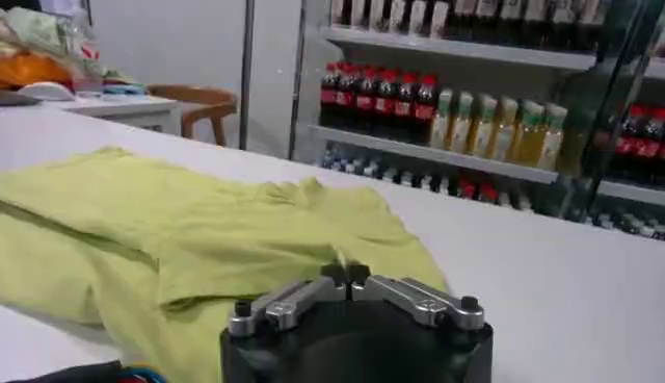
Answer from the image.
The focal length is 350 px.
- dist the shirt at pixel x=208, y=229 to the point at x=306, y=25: 1006 millimeters
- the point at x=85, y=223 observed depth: 322 millimeters
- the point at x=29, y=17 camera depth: 943 millimeters
